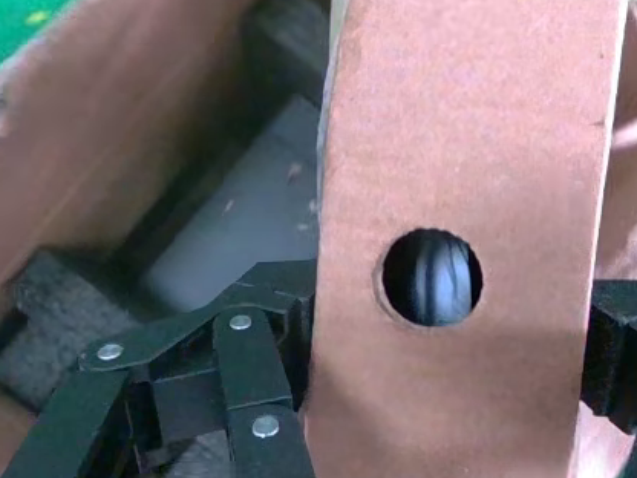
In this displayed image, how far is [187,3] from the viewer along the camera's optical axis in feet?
1.355

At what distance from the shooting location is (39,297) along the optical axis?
46.1 cm

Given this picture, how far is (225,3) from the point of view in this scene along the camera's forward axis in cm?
45.9

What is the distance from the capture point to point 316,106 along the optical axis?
55.5 centimetres

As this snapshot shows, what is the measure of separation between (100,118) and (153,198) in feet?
0.529

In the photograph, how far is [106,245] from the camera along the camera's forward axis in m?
0.563

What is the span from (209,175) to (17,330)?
19.0cm

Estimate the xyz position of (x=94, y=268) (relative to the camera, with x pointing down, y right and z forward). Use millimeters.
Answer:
(22, -167, 521)

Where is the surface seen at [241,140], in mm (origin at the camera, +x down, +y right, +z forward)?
(-85, -65, 583)

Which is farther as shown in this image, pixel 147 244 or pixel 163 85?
pixel 147 244

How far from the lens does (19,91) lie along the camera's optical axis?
0.332 m

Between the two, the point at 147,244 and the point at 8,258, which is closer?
the point at 8,258

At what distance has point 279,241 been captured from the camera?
57.5 cm

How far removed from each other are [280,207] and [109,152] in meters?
0.158

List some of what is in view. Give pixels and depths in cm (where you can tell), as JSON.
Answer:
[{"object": "open carton", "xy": [39, 178], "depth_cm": 40.8}, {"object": "cardboard box", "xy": [476, 78]}]

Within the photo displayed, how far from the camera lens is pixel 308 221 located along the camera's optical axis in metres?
0.576

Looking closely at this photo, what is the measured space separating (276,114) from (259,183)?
0.060m
